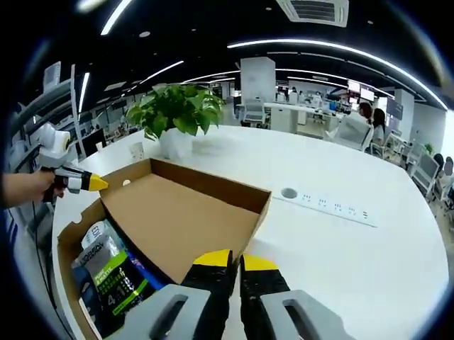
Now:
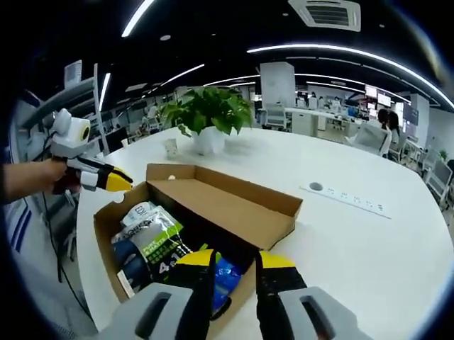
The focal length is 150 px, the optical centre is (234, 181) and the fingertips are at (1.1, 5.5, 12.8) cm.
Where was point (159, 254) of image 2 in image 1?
[107, 285]
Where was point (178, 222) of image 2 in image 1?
[124, 248]
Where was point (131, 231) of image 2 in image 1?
[86, 256]
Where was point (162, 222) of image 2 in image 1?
[111, 248]
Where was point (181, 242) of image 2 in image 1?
[125, 275]
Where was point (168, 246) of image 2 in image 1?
[114, 277]
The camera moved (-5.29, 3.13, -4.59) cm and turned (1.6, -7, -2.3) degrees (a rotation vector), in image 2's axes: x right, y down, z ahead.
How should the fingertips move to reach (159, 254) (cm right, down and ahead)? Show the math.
Match in image 1: (107, 285)
Lens distortion: too large to triangulate
Estimated depth ≈ 16.1 cm
Right of the camera ≈ -9.6 cm
Down from the camera ≈ 9.5 cm
Offset = (right, down, depth) - fingertips = (-9.6, 9.5, 16.1) - (1.1, 5.5, 12.8) = (-10.7, 4.0, 3.3) cm
Between the fingers? no
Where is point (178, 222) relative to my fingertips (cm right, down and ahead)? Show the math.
Match in image 1: (124, 248)
Lens distortion: too large to triangulate
Estimated depth ≈ 21.1 cm
Right of the camera ≈ -8.5 cm
Down from the camera ≈ 6.1 cm
Offset = (right, down, depth) - fingertips = (-8.5, 6.1, 21.1) - (1.1, 5.5, 12.8) = (-9.6, 0.6, 8.3) cm
Between the fingers? no
